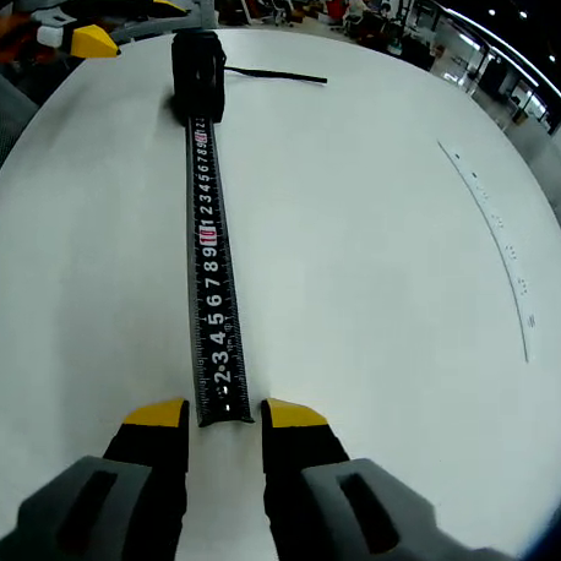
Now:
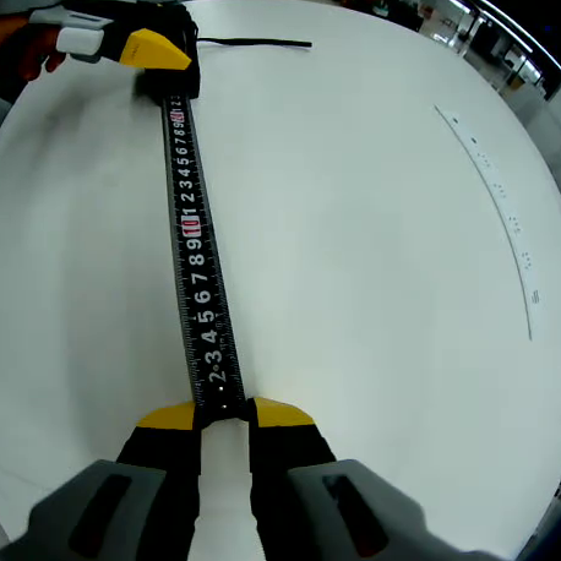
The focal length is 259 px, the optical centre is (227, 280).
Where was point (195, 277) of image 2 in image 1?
[208, 282]
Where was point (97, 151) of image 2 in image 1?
[121, 159]
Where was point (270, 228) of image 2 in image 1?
[281, 245]
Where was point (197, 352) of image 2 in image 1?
[205, 351]
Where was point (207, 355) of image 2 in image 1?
[214, 355]
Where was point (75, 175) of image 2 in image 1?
[97, 178]
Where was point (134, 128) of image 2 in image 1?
[159, 143]
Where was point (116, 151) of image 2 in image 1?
[140, 161]
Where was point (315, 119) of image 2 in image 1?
[328, 151]
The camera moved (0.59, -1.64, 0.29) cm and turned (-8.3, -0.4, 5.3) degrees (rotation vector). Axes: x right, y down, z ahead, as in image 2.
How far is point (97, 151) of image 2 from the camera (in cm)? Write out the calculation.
Match in image 1: (121, 159)
Lens distortion: too large to triangulate
Depth by eye ≈ 17.1 cm
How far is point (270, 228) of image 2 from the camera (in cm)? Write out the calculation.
Match in image 1: (281, 245)
Lens distortion: small
With the camera's turn undone = (281, 245) rotated by (8.3, 0.4, -5.3) degrees = (279, 201)
Disparity in y = 201 − 228 = -27 px
Pixels from centre = 201 − 280 = -79 px
Depth = (focal length × move down − pixels from centre × move ahead) / disparity = (259 × (-1.64) − (-79) × 0.29) / (-27) = (-424.76 − (-22.91)) / (-27) = -401.85 / (-27) = 14.9 cm
